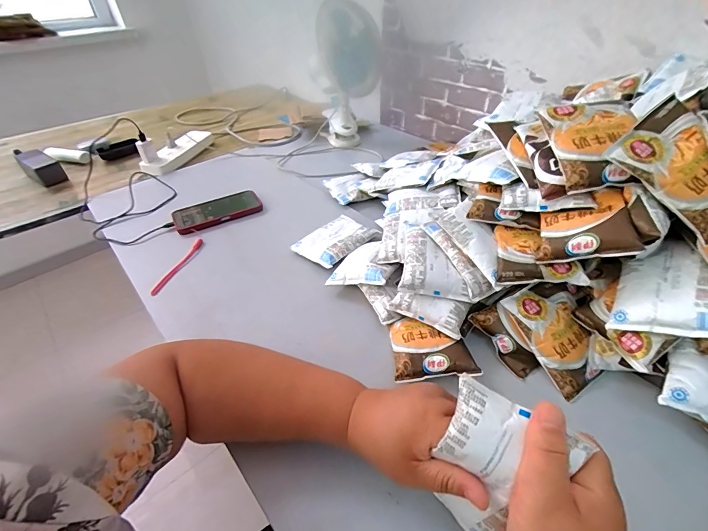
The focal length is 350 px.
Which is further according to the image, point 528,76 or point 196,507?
point 196,507

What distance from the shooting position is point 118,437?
0.262 metres

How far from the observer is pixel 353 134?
3.226ft

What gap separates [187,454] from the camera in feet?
3.591

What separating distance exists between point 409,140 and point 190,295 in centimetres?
76.3

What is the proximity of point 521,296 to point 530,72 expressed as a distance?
542mm

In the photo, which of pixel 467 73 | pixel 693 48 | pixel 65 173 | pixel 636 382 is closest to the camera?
pixel 636 382

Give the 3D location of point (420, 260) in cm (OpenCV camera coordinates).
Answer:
(8.5, -0.7, 44.9)

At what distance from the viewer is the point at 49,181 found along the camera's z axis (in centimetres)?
87.2

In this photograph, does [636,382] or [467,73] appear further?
[467,73]

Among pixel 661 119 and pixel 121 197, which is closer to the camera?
pixel 661 119

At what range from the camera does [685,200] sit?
1.086 ft

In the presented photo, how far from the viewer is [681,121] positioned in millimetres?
344

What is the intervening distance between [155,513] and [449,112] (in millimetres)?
1410

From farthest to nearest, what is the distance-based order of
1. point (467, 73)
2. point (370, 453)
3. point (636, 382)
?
point (467, 73) > point (636, 382) > point (370, 453)

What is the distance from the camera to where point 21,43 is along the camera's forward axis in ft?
4.945

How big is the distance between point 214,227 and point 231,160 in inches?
13.21

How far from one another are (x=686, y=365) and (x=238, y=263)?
60.8 centimetres

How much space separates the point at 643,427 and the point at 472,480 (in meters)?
0.249

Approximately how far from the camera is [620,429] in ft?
1.220

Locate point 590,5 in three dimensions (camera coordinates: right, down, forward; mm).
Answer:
(410, -452, 609)

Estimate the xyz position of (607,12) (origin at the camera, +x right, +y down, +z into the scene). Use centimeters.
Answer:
(43.1, -43.1, 59.7)

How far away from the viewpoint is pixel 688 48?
0.543 m
